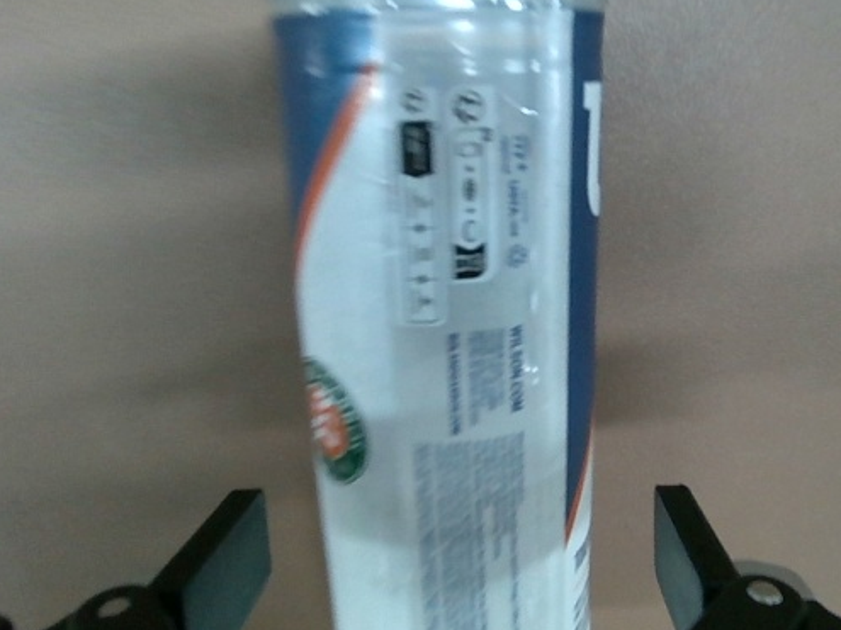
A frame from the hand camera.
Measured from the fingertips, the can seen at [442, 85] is 10 cm away.
